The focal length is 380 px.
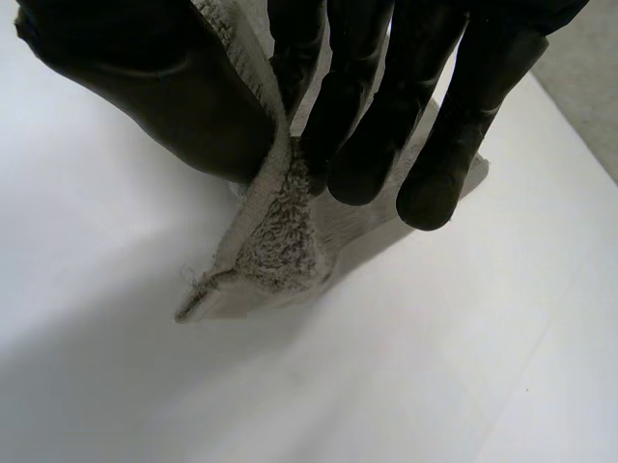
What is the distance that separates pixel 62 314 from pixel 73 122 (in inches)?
4.75

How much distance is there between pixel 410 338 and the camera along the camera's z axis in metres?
0.284

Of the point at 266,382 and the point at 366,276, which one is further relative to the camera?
the point at 366,276

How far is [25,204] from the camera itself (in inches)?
8.27

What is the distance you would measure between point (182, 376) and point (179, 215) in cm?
9.7

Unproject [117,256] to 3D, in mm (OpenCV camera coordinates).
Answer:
(-109, 16, 219)

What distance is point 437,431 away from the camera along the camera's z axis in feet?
0.873

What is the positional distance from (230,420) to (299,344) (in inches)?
2.36

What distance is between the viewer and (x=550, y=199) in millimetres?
471

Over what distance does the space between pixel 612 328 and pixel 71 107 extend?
55.7cm

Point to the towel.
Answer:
[280, 241]

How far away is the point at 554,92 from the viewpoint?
2.029 feet

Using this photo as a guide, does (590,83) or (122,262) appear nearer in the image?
(122,262)

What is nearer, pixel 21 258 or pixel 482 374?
pixel 21 258

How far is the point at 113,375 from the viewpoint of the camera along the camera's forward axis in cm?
19.8

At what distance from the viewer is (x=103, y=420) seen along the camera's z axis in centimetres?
18.9

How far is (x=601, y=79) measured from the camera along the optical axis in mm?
573

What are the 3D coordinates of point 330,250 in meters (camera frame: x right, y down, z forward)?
(0.018, 0.016, 0.281)
